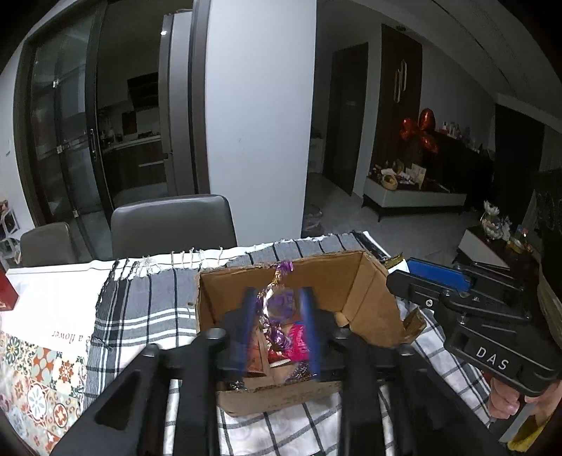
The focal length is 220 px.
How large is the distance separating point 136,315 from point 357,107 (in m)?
2.867

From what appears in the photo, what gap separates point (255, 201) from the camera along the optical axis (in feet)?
4.351

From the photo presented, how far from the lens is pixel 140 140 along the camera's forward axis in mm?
2372

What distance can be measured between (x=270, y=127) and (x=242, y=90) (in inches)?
10.49

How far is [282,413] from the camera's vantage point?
22.5 centimetres

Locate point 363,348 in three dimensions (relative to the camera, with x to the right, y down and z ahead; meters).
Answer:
(0.031, 0.040, 0.067)

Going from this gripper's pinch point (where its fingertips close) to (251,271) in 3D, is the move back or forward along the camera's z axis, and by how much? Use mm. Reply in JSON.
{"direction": "forward", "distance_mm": 126}

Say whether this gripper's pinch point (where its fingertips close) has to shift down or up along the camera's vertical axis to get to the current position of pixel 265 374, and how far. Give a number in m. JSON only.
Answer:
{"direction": "down", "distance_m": 0.163}

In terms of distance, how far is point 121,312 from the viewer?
1.101 ft

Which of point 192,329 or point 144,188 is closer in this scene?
point 192,329

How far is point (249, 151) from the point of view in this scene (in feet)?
3.720

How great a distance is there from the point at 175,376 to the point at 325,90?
365.1 centimetres

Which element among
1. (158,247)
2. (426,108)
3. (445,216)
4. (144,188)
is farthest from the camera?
(144,188)

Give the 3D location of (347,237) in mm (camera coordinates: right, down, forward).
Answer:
(195, -2, 589)

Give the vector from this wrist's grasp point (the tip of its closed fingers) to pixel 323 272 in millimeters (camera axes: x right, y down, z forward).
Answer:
(62, 11, 160)

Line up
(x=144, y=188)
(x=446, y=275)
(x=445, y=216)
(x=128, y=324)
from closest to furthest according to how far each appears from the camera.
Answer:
(x=446, y=275) → (x=128, y=324) → (x=445, y=216) → (x=144, y=188)

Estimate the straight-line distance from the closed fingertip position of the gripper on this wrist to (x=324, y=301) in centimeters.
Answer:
22.6

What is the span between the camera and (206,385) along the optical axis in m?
0.052

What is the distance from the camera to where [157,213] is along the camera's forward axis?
0.515 metres

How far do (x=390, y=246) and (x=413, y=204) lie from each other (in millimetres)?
824

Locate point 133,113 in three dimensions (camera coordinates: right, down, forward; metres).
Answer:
(-2.285, -1.970, 2.408)

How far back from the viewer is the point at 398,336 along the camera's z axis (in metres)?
0.218

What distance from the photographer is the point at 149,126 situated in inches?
102.05

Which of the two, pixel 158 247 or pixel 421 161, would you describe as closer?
pixel 158 247

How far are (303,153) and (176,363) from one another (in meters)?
1.295

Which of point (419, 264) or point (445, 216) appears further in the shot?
point (445, 216)

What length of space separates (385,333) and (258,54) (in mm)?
1256
